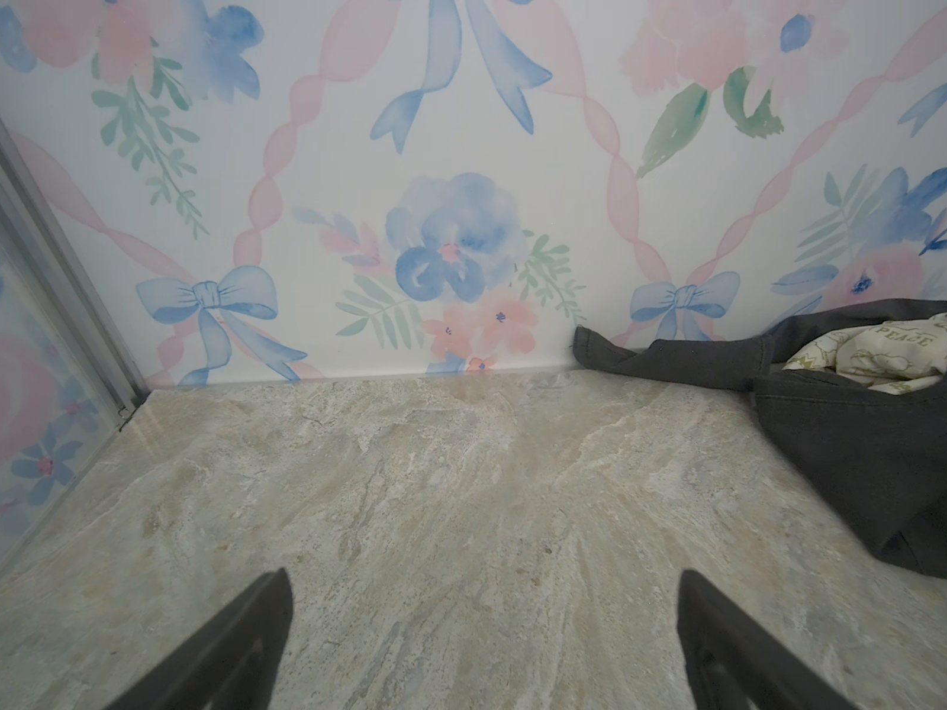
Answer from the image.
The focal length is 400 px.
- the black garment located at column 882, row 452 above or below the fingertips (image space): Above.
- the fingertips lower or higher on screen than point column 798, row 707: Higher.
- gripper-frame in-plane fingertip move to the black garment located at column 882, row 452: 34.8 cm to the right, 12.7 cm down.
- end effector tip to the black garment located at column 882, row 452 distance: 42.4 cm.
